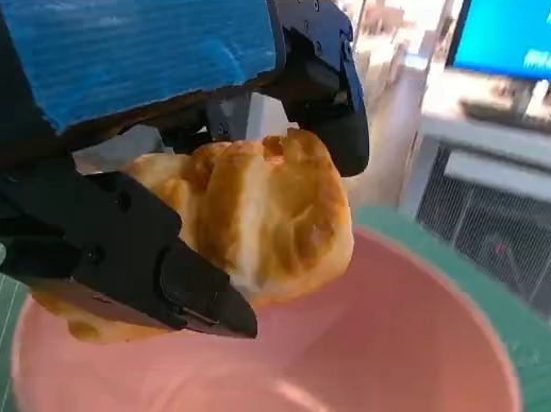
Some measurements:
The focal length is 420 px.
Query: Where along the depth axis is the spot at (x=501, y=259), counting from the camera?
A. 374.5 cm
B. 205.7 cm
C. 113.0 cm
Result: C. 113.0 cm
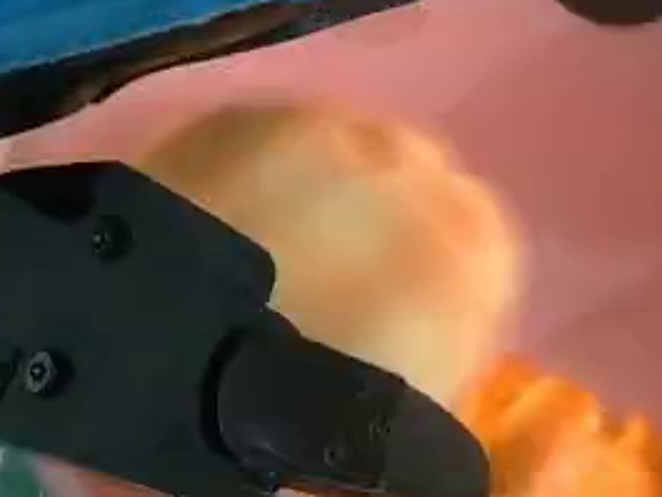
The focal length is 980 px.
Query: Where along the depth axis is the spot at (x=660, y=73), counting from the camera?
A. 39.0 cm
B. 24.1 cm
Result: B. 24.1 cm
